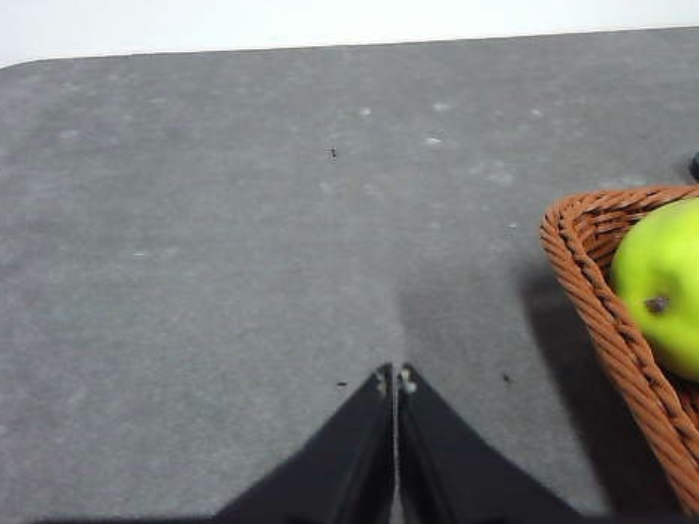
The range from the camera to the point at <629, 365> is 211 millimetres.
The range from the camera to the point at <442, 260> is 382 millimetres.
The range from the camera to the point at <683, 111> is 545 millimetres.
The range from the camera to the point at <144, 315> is 355 millimetres.
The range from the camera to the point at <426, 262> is 382 millimetres.
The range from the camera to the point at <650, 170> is 460 millimetres.
